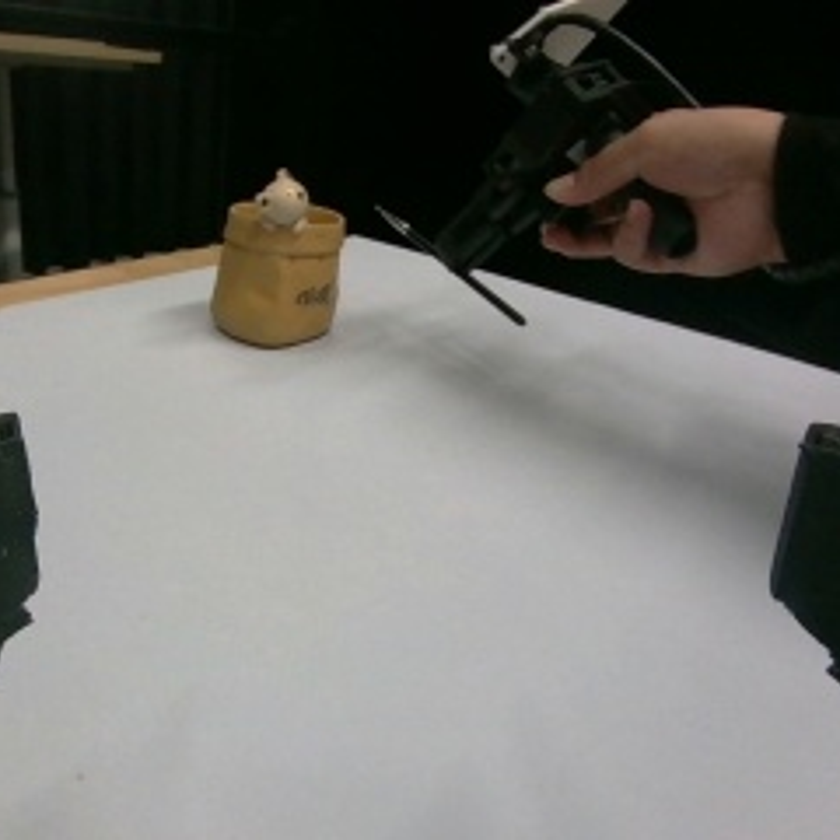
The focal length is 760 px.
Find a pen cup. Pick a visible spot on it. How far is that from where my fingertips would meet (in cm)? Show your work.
Where the fingertips would meet: pixel (397, 471), depth ≈ 11.4 cm
Pen cup: pixel (274, 306), depth ≈ 47.1 cm
Ahead = object depth - fingertip depth = 47.1 - 11.4 = 35.7 cm
Right of the fingertips ≈ -4.5 cm
Down from the fingertips ≈ -7.8 cm
Straight-line distance = sqrt(ahead^2 + right^2 + down^2) = sqrt(35.7^2 + (-4.5)^2 + (-7.8)^2) = 36.8 cm
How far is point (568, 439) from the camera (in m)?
0.421
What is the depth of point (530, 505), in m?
0.352
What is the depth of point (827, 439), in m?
0.083
